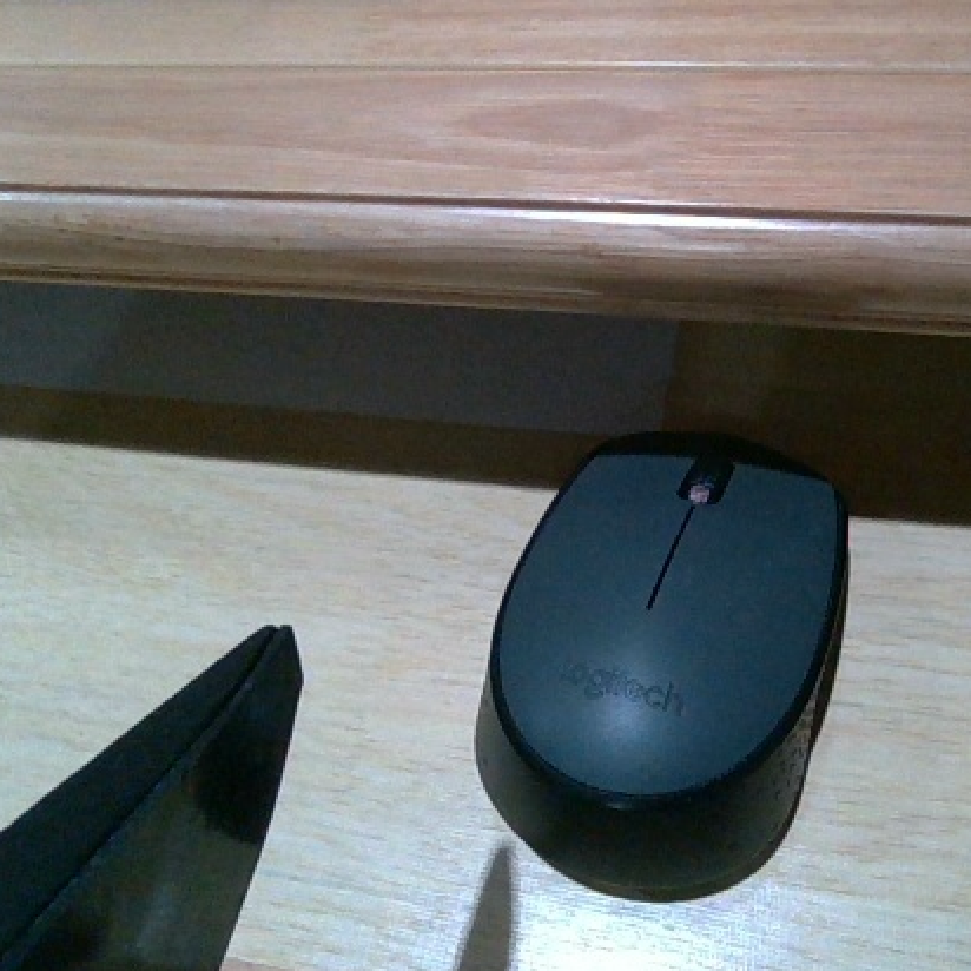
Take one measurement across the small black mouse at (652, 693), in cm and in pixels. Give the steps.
Physical size ≈ 8.9 cm
Edge pixels: (603, 893), (717, 438)
Apparent size = √((717 − 603)² + (893 − 438)²) = 469 px
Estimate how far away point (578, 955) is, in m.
0.16
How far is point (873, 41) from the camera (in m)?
0.18
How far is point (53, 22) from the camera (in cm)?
22.3
